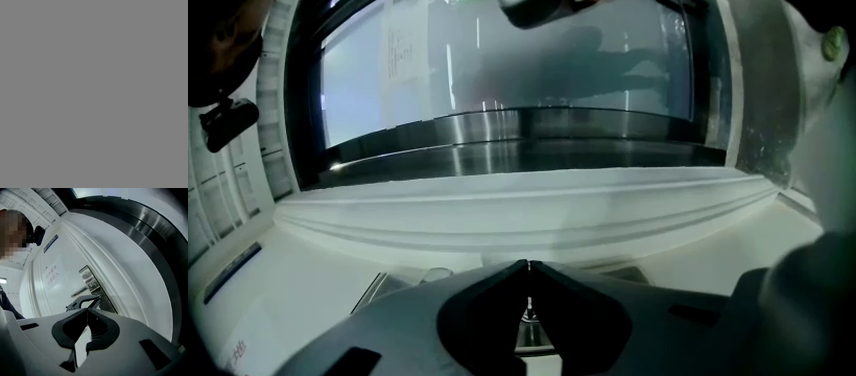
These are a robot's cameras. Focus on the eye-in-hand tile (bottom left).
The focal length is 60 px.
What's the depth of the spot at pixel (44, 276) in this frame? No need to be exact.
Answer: ~17 in
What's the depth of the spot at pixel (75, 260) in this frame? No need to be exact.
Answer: ~14 in
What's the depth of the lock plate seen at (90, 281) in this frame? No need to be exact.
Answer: ~12 in
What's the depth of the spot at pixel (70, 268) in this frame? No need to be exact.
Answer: ~14 in
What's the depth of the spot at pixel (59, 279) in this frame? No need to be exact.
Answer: ~15 in
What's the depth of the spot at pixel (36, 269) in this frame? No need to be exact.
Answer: ~20 in
